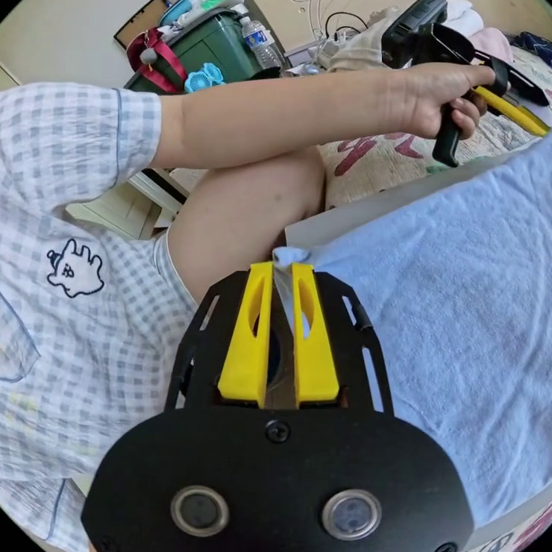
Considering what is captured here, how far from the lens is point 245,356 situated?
0.071 meters

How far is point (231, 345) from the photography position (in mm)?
75

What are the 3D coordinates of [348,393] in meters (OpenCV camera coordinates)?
(0.023, 0.037, 0.059)

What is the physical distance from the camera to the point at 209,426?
46 mm

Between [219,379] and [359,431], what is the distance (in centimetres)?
4.6

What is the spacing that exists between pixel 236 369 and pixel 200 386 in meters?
0.014

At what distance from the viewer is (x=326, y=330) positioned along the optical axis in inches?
3.14

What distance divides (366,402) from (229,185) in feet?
0.839

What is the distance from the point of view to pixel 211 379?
0.064m

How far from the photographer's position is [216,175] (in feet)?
0.824

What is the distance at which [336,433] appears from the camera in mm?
44

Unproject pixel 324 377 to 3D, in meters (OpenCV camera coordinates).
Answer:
(0.016, 0.034, 0.064)

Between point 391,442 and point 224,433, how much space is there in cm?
4.4

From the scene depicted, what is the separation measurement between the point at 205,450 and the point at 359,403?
4.6 cm

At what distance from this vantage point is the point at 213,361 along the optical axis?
2.72 inches

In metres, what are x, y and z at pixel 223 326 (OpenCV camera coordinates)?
(-0.021, 0.020, 0.082)

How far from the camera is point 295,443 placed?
0.042 meters
